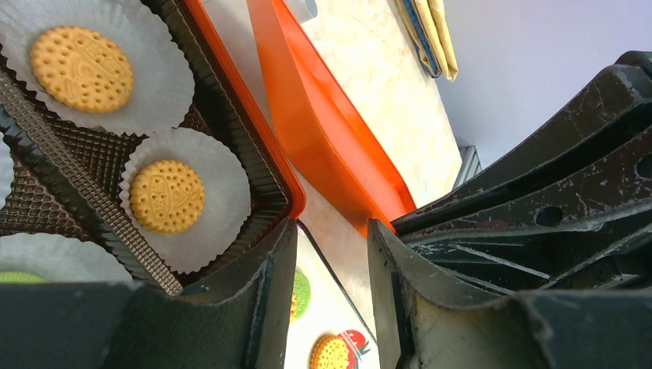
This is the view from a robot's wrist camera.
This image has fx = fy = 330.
**What lateral offset do the fingertips have to make up to be aligned with the orange cookie seen at (80, 63)?**
Left by 5.5 inches

**How far forward of the tool tip is the orange cookie seen at (80, 63), along the tool axis?**
~3.4 inches

**How far is the fingertip position from the green cookie seen at (302, 284)?**
~6.9 inches

